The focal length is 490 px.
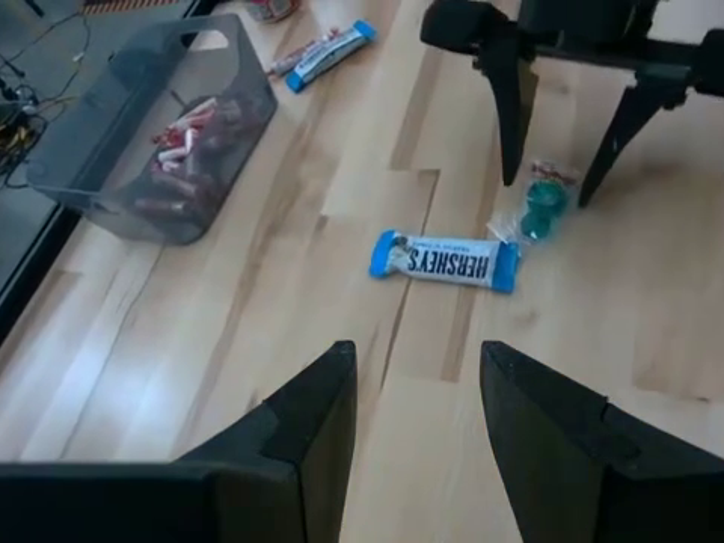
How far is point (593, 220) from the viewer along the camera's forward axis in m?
0.29

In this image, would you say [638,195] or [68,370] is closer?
[638,195]

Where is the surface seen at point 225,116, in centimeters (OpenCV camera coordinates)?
(-11.4, -12.9, 41.2)

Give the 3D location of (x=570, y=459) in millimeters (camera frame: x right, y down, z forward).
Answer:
(29, 26, 65)

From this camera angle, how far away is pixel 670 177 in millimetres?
290

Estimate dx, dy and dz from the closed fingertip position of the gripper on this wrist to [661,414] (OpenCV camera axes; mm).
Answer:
(132, 49, 121)

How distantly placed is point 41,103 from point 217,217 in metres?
3.09

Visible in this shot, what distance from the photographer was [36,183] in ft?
1.31

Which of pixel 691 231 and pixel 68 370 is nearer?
pixel 691 231

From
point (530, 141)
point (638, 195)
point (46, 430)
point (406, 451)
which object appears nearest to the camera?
point (406, 451)

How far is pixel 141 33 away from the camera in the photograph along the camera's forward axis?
1.565ft

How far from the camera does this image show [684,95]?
0.24 metres

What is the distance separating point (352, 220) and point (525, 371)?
0.28 meters

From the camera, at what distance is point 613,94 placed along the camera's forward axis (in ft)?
1.10

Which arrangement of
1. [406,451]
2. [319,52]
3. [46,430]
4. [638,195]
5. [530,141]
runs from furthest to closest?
[319,52] → [46,430] → [530,141] → [638,195] → [406,451]

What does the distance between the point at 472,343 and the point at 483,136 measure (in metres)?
0.16

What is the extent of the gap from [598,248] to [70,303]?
424 mm

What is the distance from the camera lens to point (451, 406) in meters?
0.27

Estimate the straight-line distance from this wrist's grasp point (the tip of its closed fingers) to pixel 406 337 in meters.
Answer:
0.19

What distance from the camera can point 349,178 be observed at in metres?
0.39

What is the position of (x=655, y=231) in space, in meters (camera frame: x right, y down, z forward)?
(0.170, -0.023, 0.277)

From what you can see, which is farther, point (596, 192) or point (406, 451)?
point (596, 192)

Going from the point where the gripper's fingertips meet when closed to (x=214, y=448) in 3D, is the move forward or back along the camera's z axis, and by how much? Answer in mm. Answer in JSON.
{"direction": "back", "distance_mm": 47}

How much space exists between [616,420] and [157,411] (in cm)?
33.3

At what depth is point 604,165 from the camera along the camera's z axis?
0.28m

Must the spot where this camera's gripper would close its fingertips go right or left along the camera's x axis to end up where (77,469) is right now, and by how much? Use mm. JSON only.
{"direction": "left", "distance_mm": 34}

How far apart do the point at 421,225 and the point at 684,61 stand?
0.17 metres
